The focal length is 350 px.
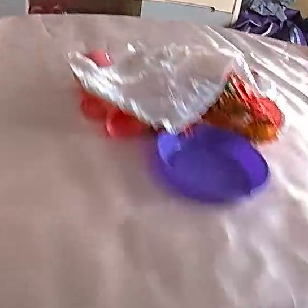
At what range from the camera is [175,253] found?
16.6cm

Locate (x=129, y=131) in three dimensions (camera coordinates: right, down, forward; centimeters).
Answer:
(-1.7, -1.6, 24.3)

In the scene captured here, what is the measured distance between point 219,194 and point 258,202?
0.031 m

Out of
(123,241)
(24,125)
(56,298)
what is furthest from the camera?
(24,125)

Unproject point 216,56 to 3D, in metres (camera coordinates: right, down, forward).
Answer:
(0.053, -0.082, 0.278)

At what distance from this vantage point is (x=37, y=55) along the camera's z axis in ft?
1.148

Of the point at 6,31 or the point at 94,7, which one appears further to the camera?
the point at 94,7

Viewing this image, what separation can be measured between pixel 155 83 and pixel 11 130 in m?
0.106

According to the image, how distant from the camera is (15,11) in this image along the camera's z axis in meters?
1.359

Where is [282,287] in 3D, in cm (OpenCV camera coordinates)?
(6.8, 6.5, 16.1)

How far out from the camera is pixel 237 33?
592 mm

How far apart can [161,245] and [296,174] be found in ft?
0.442

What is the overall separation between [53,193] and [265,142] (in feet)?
0.576

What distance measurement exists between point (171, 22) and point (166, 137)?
1.322 ft

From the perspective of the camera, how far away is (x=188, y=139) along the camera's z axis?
0.807 feet

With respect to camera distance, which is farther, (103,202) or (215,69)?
(215,69)

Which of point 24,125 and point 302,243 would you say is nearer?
point 302,243

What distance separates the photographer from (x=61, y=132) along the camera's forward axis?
0.235 meters

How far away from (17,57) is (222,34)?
360 millimetres

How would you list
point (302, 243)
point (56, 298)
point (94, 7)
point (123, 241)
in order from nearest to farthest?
point (56, 298) → point (123, 241) → point (302, 243) → point (94, 7)

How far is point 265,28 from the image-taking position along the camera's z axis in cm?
160.9

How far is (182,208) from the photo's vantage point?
0.194m

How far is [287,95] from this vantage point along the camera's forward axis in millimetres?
387
